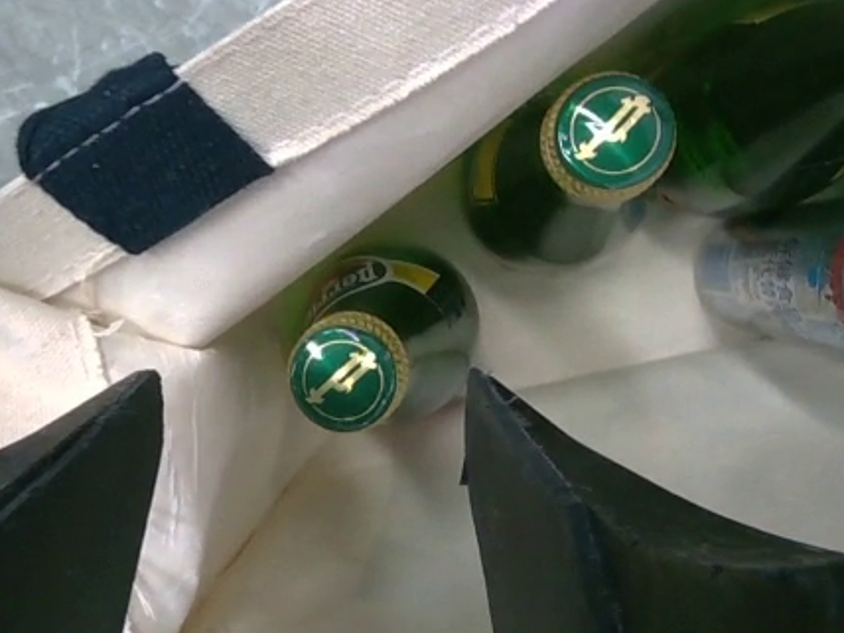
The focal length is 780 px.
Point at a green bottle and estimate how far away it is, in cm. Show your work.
Pixel: (791, 89)
Endpoints: (785, 10), (839, 173)
Size in pixels = √((839 − 785)² + (173 − 10)²) = 172 px
Physical size ≈ 5.0 cm
Depth = focal length × physical size ÷ size in pixels = 780 × 5.0 ÷ 172 = 22.7 cm
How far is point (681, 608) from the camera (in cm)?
5.3
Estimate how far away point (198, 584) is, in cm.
18.9
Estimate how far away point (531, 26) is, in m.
0.141
